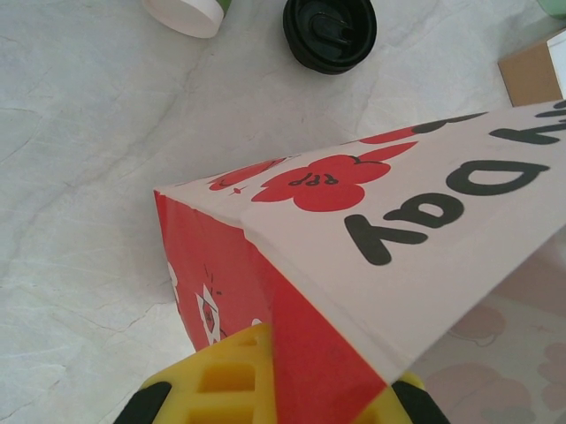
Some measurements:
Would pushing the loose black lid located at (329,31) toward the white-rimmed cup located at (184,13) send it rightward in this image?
No
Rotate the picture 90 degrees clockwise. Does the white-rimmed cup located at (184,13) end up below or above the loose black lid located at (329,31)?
Above
